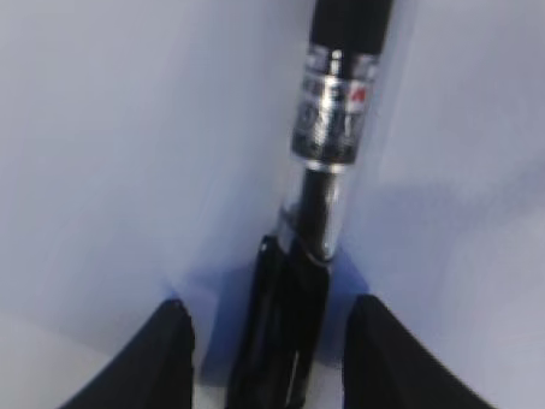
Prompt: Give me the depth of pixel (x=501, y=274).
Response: around 11.8 centimeters

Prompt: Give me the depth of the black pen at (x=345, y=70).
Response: around 9.1 centimeters

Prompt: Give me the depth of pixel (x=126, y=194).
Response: around 10.7 centimeters

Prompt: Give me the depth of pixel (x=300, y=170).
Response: around 10.0 centimeters

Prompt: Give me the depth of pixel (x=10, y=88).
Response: around 9.8 centimeters

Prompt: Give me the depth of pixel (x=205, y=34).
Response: around 9.6 centimeters

